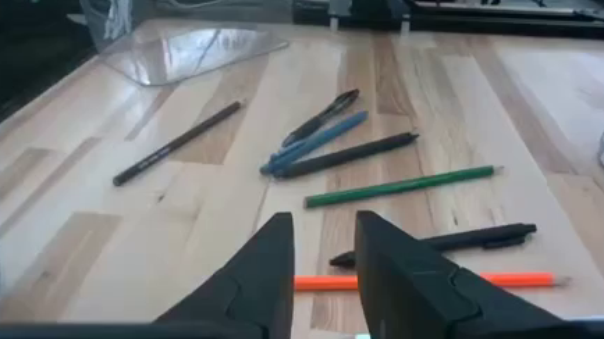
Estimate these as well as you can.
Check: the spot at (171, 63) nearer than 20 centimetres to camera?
No
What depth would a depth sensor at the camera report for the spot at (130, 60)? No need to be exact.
51 centimetres
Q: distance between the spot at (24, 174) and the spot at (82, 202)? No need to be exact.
7 centimetres
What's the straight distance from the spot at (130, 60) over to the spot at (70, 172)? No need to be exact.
20 centimetres
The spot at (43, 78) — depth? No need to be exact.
51 centimetres
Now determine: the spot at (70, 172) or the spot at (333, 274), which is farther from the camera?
The spot at (70, 172)
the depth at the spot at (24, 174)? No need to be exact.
36 centimetres
